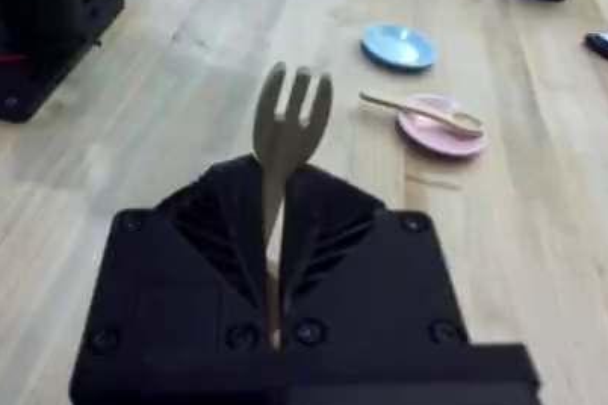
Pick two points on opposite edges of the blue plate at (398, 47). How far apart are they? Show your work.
True size ≈ 7.7 cm
Opposite edges: (363, 35), (434, 59)
Apparent size = √((434 - 363)² + (59 - 35)²) = 75 px
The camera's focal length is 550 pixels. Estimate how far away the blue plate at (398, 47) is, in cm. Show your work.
Distance from the camera = focal length · true size / apparent size = 550 · 7.7 / 75 = 56.5 cm
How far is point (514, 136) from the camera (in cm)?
50.6
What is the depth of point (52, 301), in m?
0.311
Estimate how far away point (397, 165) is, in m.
0.448
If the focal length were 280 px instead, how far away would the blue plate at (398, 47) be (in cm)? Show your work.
Distance from the camera = focal length · true size / apparent size = 280 · 7.7 / 75 = 28.7 cm
